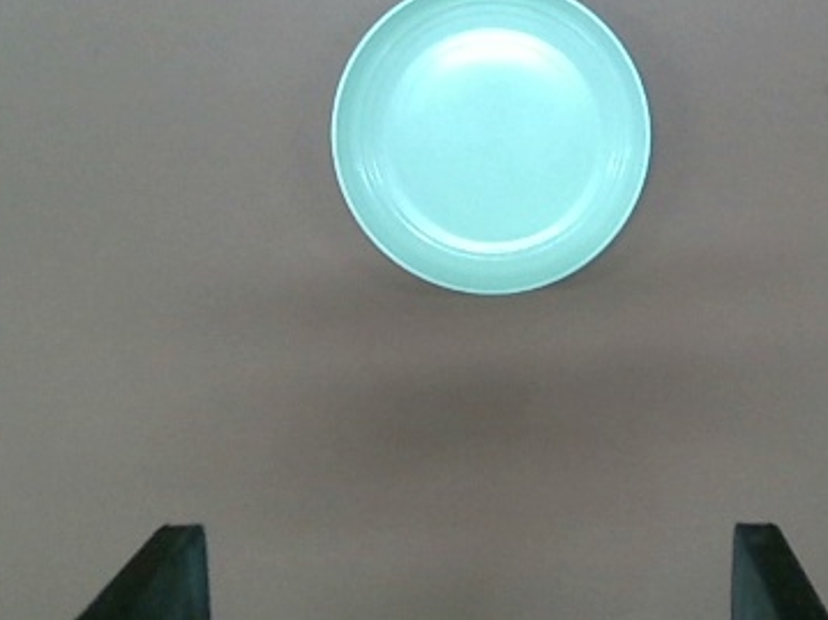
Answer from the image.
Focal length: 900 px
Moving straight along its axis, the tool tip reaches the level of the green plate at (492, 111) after 0.417 metres.
